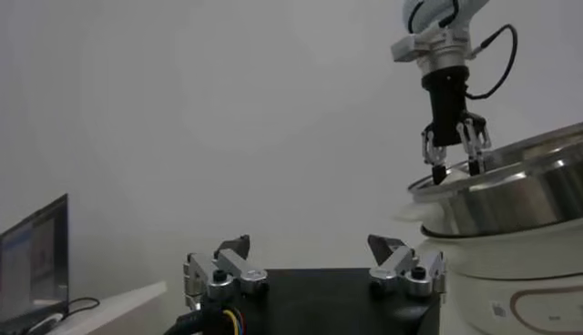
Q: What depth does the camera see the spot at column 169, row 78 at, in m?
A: It's about 0.738 meters away.
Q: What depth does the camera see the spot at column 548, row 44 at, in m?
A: It's about 0.678 meters away.
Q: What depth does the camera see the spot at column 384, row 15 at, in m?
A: It's about 0.699 meters away.
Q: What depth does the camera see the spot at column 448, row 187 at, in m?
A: It's about 0.372 meters away.
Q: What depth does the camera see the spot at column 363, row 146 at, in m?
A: It's about 0.716 meters away.
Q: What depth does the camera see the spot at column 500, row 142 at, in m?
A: It's about 0.697 meters away.
